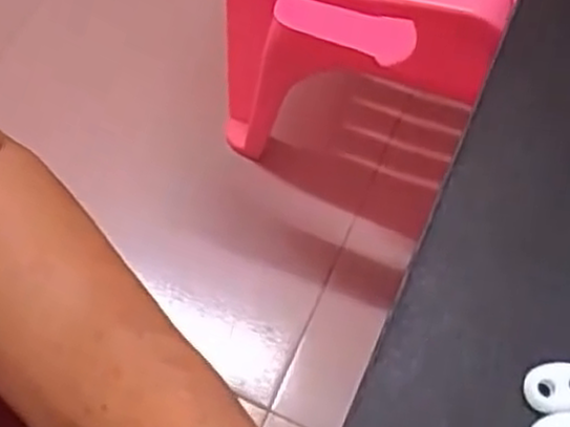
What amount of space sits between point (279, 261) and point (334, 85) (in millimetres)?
264

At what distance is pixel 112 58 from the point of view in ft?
6.69

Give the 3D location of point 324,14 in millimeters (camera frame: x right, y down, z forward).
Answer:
(41, -205, 812)

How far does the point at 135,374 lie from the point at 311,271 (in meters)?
0.88

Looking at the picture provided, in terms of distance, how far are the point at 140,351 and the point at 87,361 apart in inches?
0.69

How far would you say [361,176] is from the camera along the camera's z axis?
45.90 inches

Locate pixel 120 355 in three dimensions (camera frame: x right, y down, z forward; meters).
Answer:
(-0.050, 0.042, 0.248)

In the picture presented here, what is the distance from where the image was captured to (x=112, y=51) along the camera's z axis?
2.03 m

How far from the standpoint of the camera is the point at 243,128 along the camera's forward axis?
118.8cm

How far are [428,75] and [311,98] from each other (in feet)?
1.13

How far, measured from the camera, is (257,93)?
112.4 centimetres

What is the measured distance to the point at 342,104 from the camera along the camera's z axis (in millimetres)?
1166

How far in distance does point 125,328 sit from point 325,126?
93.0 centimetres

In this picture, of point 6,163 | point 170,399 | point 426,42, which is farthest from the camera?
point 426,42

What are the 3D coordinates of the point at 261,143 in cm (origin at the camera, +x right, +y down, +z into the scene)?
(-3.4, -10.4, 117.2)

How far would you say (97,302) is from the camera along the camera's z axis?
26.7 centimetres

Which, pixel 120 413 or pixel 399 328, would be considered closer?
pixel 120 413

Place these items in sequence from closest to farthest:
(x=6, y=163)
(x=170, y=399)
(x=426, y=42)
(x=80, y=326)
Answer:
(x=170, y=399), (x=80, y=326), (x=6, y=163), (x=426, y=42)

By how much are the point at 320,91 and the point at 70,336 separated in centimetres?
93.8

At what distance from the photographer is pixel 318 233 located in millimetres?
1114

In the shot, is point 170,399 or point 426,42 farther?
point 426,42

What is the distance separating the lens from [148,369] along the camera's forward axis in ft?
0.79

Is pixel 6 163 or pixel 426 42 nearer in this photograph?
pixel 6 163
